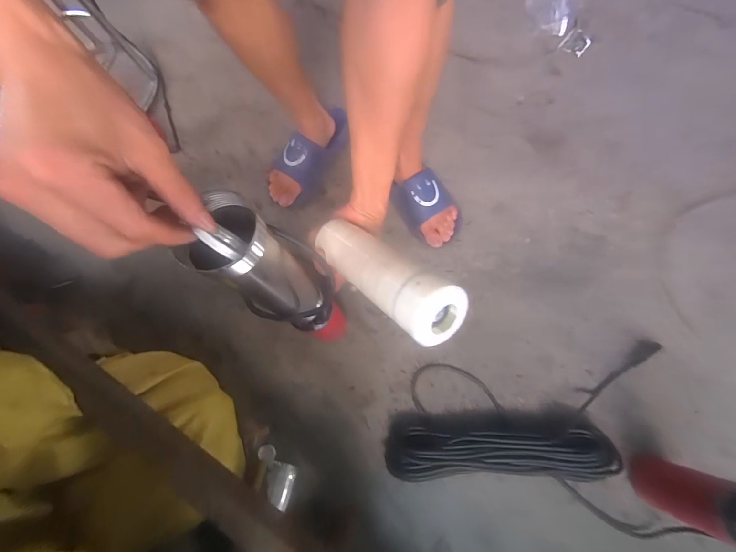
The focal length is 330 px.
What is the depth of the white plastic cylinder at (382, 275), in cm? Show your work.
Edges: (314, 240), (460, 326)
True size ≈ 19.1 cm
Size in the image = √((460 - 314)² + (326 - 240)²) = 169 px
Depth = focal length · true size / size in the image = 330 · 19.1 / 169 = 37.3 cm
